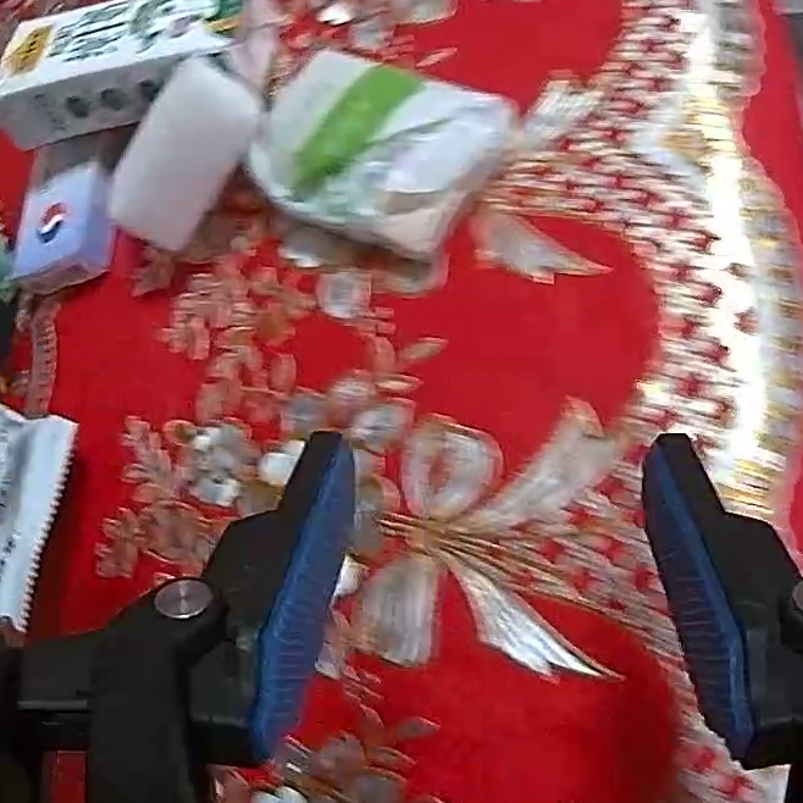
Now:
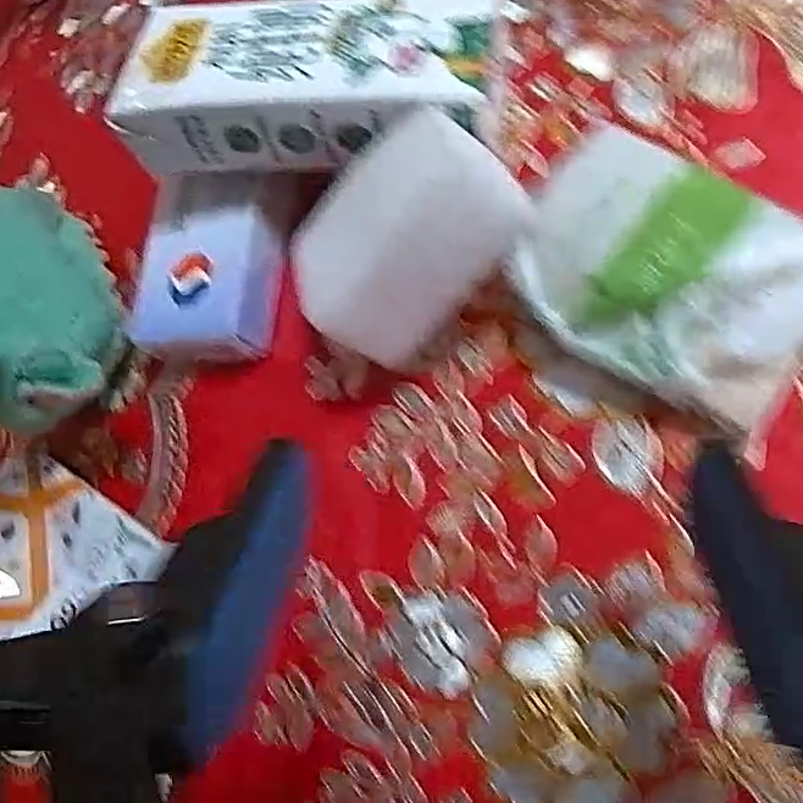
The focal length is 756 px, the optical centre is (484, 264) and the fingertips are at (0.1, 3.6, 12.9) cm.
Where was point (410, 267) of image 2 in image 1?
[176, 174]
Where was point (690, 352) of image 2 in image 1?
[368, 197]
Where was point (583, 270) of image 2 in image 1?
[291, 151]
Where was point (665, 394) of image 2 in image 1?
[354, 234]
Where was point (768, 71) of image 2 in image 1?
out of view
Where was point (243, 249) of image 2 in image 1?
[86, 191]
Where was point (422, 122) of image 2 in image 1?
[184, 68]
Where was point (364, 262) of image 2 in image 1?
[143, 171]
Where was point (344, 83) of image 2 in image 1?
[137, 51]
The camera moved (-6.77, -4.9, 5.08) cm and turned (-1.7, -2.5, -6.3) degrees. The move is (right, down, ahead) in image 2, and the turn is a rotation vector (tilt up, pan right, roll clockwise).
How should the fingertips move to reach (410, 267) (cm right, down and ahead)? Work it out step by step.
Match in image 1: (176, 174)
Lens distortion: too large to triangulate
Depth ≈ 18.1 cm
Right of the camera = (x − centre x) × depth ÷ focal length = (410 − 484) × 18.1 ÷ 756 = -1.8 cm
Down from the camera = (y − centre y) × depth ÷ focal length = (267 − 264) × 18.1 ÷ 756 = 0.1 cm
Offset = (right, down, depth) − fingertips = (-1.8, 0.1, 18.1) − (0.1, 3.6, 12.9) = (-1.9, -3.5, 5.2) cm
Would the fingertips close on that exact spot? no
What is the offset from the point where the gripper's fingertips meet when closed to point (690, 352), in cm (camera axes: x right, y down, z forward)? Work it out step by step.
Match in image 1: (368, 197)
Lens distortion: small
With the camera's turn undone = (368, 197) rotated by (1.7, 2.5, 6.3) degrees = (410, 164)
Parallax in x = 410 − 690 = -280 px
Pixels from centre = 410 − 484 = -74 px
Depth = (focal length × move right − pixels from centre × move ahead) ÷ parallax = (756 × (-6.77) − (-74) × 5.08) ÷ (-280) = (-5118.12 − (-375.92)) ÷ (-280) = -4742.2 ÷ (-280) = 16.9 cm
Right of the camera = (x − centre x) × depth ÷ focal length = (690 − 484) × 16.9 ÷ 756 = 4.6 cm
Down from the camera = (y − centre y) × depth ÷ focal length = (352 − 264) × 16.9 ÷ 756 = 2.0 cm
Offset = (right, down, depth) − fingertips = (4.6, 2.0, 16.9) − (0.1, 3.6, 12.9) = (4.5, -1.6, 4.0) cm
Would the fingertips close on that exact spot? no
